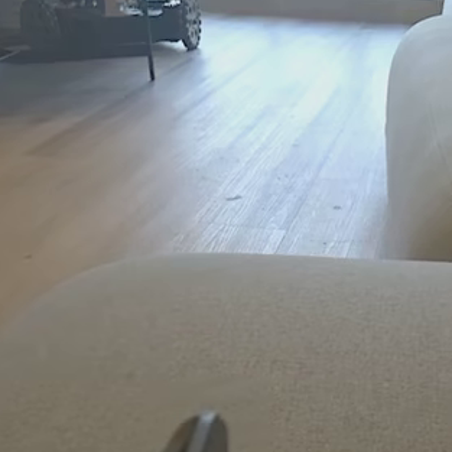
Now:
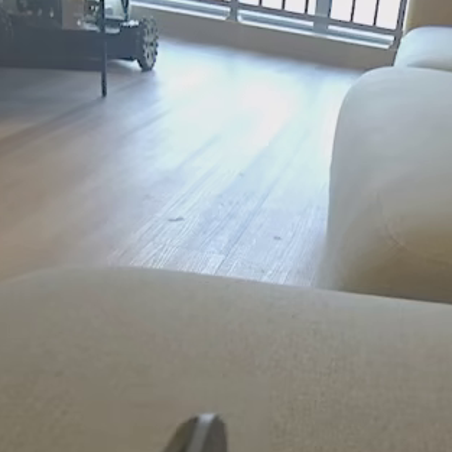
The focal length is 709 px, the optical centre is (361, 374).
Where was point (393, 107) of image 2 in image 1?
[448, 57]
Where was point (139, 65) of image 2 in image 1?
[184, 45]
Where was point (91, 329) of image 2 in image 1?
[158, 326]
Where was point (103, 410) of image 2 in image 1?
[177, 414]
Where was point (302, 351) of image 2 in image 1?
[382, 331]
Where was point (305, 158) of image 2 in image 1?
[358, 121]
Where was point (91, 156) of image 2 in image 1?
[145, 142]
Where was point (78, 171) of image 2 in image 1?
[134, 158]
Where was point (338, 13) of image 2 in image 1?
out of view
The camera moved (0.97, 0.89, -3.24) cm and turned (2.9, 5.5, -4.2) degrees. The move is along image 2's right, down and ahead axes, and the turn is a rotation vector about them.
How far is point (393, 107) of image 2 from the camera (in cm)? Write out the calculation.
In image 1: (448, 57)
Lens distortion: small
With the camera's turn undone = (448, 57) rotated by (-2.9, -5.5, 4.2) degrees = (399, 106)
Parallax in x = 399 - 393 = 6 px, too small to triangulate
Estimated depth ≈ 118.5 cm
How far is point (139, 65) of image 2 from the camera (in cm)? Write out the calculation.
In image 1: (184, 45)
Lens distortion: small
With the camera's turn undone = (184, 45) rotated by (-2.9, -5.5, 4.2) degrees = (138, 65)
Parallax in x = 138 - 139 = -1 px, too small to triangulate
Estimated depth ≈ 290.5 cm
